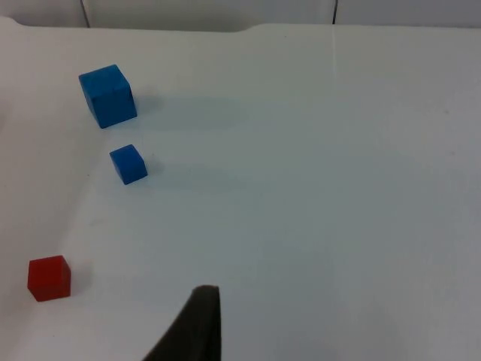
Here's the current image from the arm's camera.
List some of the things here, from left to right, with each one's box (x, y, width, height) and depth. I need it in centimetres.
1. red cube: [28, 256, 43, 46], 41.1 cm
2. blue cube: [79, 65, 58, 64], 54.1 cm
3. blue cube: [110, 144, 37, 41], 50.5 cm

